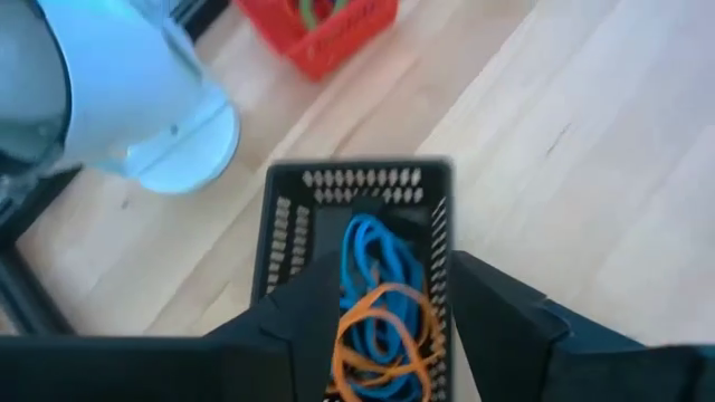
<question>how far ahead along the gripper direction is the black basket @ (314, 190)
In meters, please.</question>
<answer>0.139 metres</answer>
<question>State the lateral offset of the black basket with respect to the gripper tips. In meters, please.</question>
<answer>0.042 metres to the left</answer>
